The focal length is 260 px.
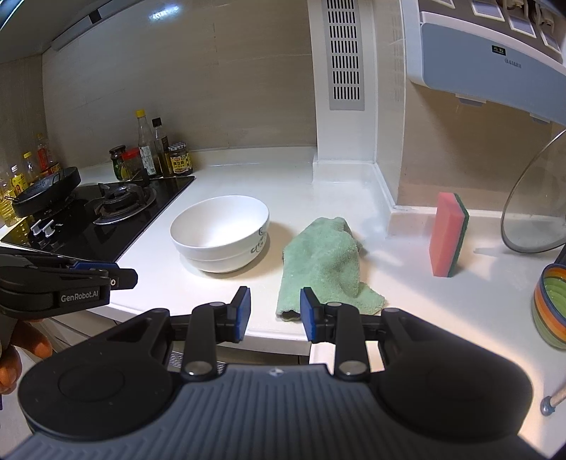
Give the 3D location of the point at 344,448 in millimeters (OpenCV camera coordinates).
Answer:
(13, 38, 34)

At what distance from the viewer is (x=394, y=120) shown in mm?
390

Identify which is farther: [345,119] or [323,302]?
[345,119]

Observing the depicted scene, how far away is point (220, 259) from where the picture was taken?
360 millimetres

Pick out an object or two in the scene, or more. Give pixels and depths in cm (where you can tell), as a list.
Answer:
- pink sponge (448, 235): 31.1 cm
- striped bowl (550, 304)
- glass lid (534, 205)
- pan (44, 193)

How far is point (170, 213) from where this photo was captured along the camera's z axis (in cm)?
60.2

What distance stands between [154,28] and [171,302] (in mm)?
851

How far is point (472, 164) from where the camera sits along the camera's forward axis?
33.4 cm

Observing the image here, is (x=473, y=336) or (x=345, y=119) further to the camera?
(x=345, y=119)

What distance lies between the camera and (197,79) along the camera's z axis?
27.23 inches

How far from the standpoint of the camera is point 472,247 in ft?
1.282

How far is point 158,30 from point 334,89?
2.036 feet

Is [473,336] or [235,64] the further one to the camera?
[235,64]

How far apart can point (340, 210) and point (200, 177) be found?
452mm

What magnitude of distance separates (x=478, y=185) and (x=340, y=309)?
432 mm

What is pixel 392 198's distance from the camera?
43.8 cm

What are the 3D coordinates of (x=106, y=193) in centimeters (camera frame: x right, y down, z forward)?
(-49.6, -12.6, 65.3)

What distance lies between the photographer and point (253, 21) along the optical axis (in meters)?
0.562
